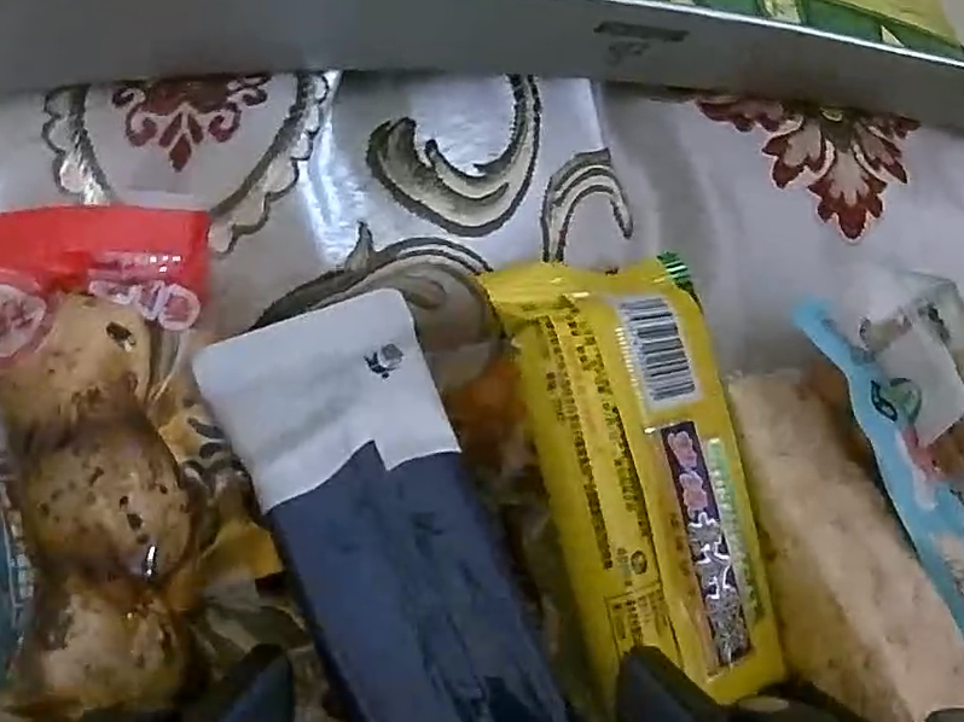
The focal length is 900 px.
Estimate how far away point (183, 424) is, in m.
0.156
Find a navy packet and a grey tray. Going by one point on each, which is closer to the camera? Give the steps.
Navy packet: at (412, 563), depth ≈ 15.0 cm
Grey tray: at (448, 33), depth ≈ 17.7 cm
Comparison: 15.0 < 17.7
Closer: navy packet
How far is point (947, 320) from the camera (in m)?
0.192
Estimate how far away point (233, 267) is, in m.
0.173
